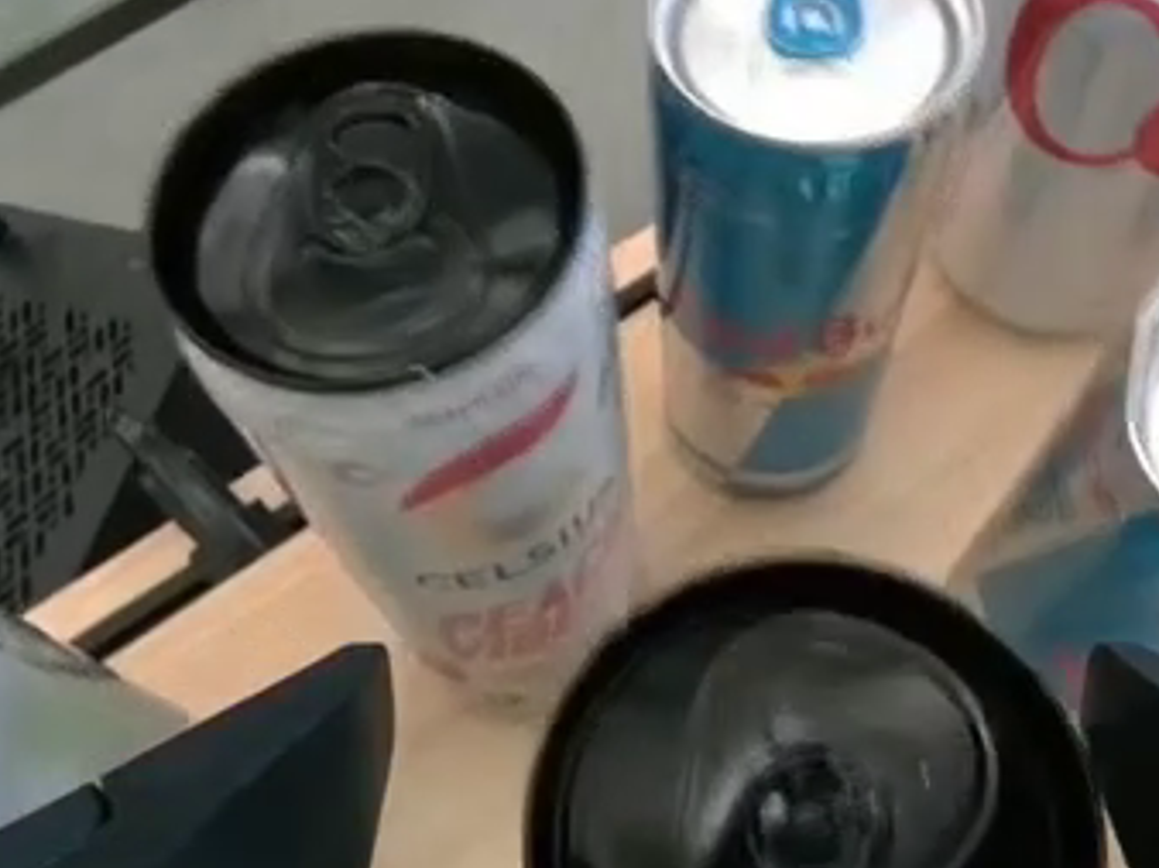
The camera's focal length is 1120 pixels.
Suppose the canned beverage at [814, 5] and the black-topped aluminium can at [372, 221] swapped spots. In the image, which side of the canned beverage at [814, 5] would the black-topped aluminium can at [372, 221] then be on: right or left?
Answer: right
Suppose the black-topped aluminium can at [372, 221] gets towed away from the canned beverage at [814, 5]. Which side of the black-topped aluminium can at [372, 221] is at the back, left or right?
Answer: right
